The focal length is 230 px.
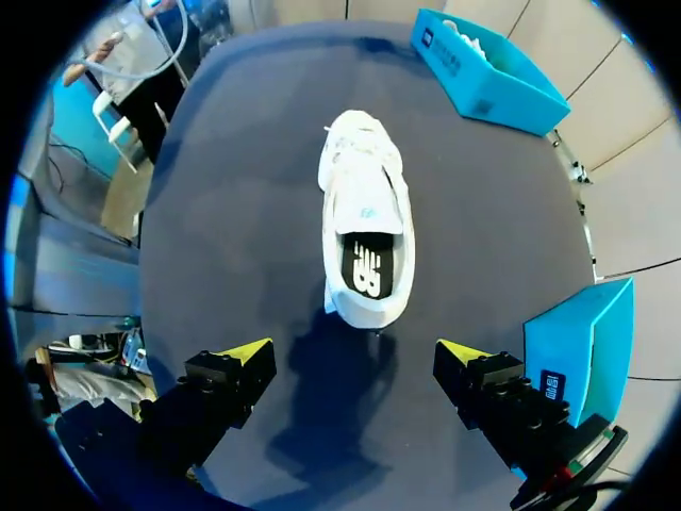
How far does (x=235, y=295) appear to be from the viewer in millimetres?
269

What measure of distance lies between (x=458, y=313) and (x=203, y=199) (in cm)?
42.1

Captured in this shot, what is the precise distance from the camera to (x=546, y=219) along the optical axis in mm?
325

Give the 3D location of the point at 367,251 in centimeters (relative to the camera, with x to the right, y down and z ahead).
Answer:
(1.4, -1.1, 24.9)

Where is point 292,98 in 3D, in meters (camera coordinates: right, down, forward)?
(-0.120, -0.312, 0.332)

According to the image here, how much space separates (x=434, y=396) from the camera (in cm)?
26.1

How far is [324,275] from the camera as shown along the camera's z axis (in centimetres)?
28.1

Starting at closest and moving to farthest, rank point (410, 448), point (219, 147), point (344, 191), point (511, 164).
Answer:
point (344, 191) < point (410, 448) < point (219, 147) < point (511, 164)

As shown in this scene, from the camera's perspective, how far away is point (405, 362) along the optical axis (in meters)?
0.268

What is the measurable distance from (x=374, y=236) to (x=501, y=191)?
26.9 cm

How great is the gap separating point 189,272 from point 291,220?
0.176m

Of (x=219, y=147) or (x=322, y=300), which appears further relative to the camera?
(x=219, y=147)

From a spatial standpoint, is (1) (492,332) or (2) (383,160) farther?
(1) (492,332)

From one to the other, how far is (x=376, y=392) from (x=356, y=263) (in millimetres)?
172

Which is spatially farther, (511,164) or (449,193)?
(511,164)

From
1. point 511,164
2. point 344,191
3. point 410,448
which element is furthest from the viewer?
point 511,164

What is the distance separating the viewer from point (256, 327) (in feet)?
0.865

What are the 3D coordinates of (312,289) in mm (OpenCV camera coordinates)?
(-54, 34, 277)

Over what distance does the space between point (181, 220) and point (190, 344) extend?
0.641 ft

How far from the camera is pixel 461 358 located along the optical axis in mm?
84

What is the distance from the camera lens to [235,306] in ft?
0.873

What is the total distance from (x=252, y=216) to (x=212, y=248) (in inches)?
3.04

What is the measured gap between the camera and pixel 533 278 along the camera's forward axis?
11.85 inches
